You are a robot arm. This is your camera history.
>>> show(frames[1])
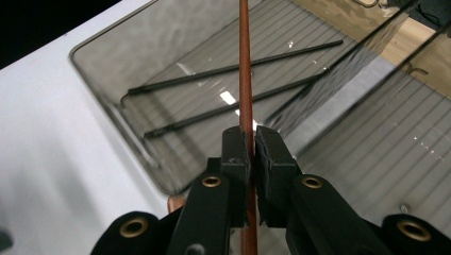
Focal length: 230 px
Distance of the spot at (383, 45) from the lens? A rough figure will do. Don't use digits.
Twenty-two centimetres
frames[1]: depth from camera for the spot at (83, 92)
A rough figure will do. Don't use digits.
Twenty-seven centimetres
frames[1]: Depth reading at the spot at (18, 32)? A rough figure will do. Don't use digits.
Thirty-two centimetres
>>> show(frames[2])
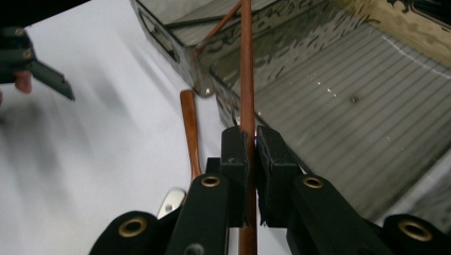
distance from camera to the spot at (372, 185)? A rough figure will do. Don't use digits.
Twenty centimetres
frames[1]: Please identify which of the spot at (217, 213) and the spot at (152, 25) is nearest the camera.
The spot at (217, 213)
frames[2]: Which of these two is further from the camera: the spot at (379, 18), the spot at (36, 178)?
The spot at (379, 18)
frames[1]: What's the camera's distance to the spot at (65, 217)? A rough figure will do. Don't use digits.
Twenty-one centimetres
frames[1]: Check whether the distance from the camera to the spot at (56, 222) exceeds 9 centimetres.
Yep
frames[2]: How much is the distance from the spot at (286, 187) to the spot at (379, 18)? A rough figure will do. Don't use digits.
Thirty-three centimetres
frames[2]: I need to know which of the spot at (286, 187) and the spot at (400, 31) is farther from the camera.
The spot at (400, 31)
